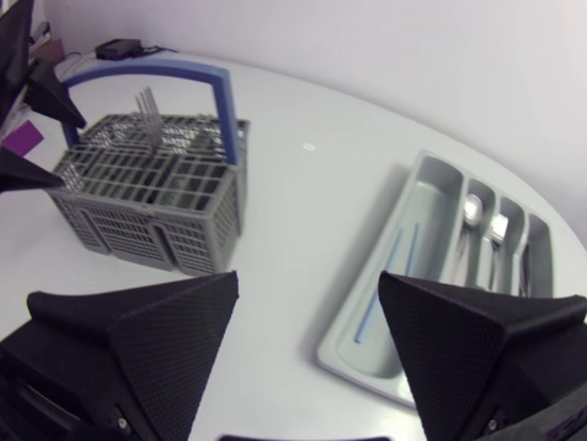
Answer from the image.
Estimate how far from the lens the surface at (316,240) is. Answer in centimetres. The depth is 35.2 cm.
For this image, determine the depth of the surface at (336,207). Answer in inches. 15.4 in.
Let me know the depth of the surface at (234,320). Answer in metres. 0.277 m.
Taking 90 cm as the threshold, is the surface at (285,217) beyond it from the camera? no
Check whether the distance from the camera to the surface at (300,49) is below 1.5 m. yes
